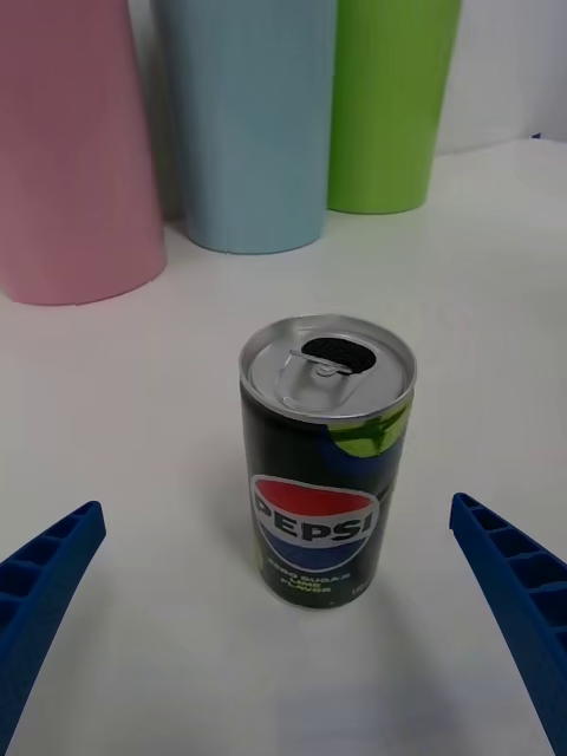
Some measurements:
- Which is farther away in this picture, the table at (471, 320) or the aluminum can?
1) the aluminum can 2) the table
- 2
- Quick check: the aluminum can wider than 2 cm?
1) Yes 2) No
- 1
